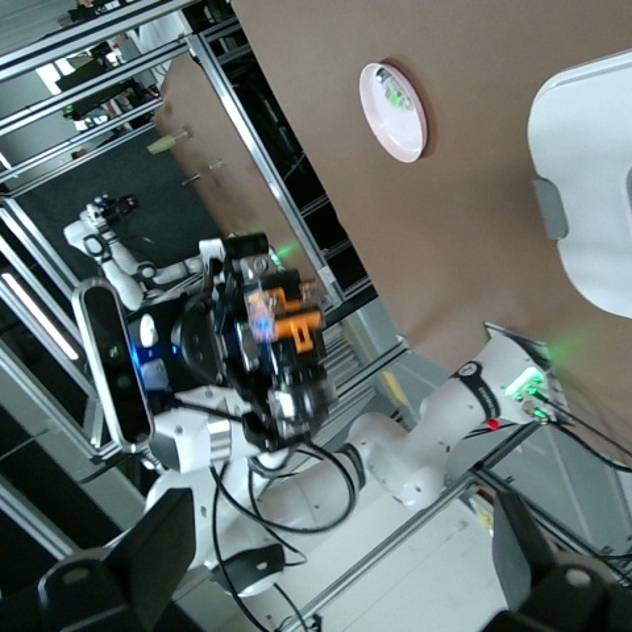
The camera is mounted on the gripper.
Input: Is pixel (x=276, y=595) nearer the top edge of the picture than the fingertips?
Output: no
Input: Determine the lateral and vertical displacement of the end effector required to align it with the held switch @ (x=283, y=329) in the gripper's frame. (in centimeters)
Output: left: 3.3, up: 4.6
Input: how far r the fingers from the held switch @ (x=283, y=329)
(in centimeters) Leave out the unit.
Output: 9.3
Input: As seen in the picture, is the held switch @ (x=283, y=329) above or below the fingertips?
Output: above
